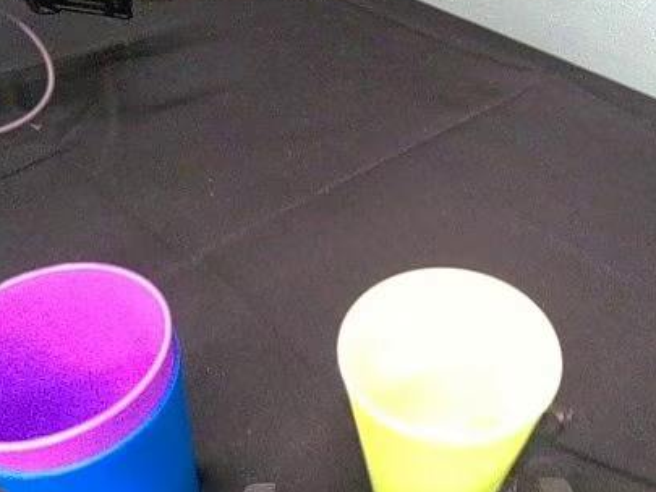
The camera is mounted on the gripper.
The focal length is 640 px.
Give the depth of the surface at (232, 264) relative to the camera. Measure in mm. Roughly is fine.

approx. 336 mm

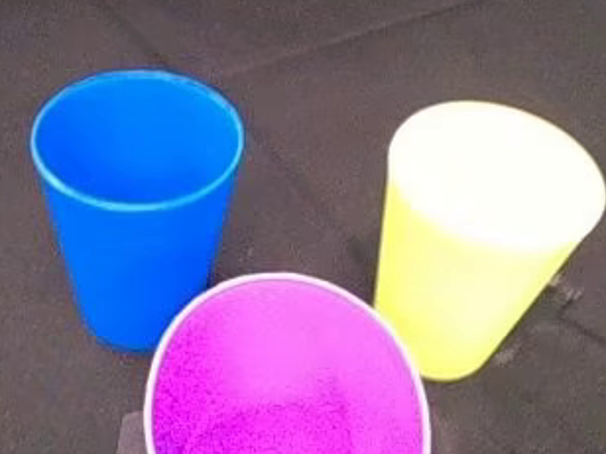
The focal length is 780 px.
Give the depth of the surface at (113, 175) relative to the camera. Measure in mm. Roughly is fine.

approx. 268 mm

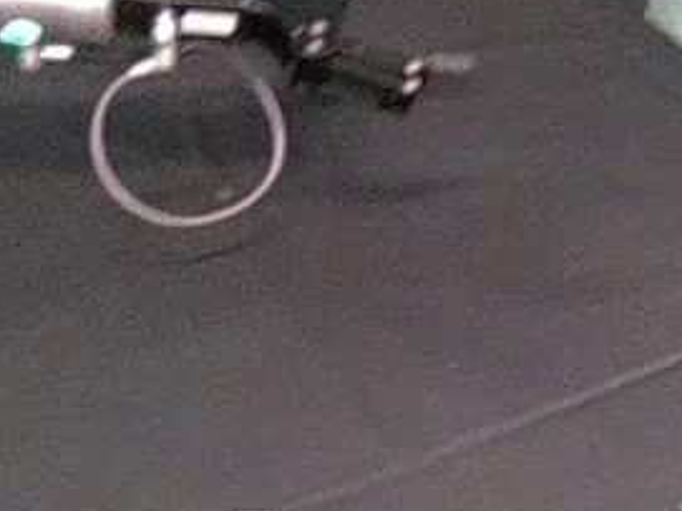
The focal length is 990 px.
Give the depth of the surface at (615, 469) relative to the camera. Measure in mm. Roughly is fine.

approx. 388 mm

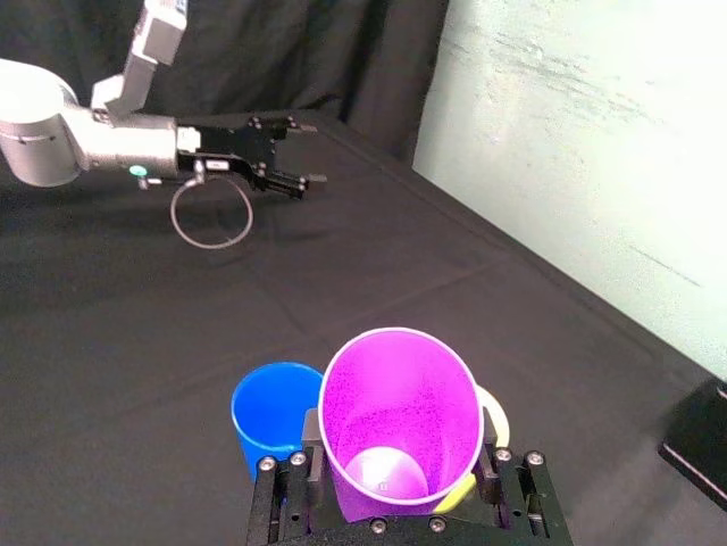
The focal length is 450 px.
Give the depth of the surface at (428, 224) relative to the camera. Measure in mm. Roughly is fine.

approx. 632 mm

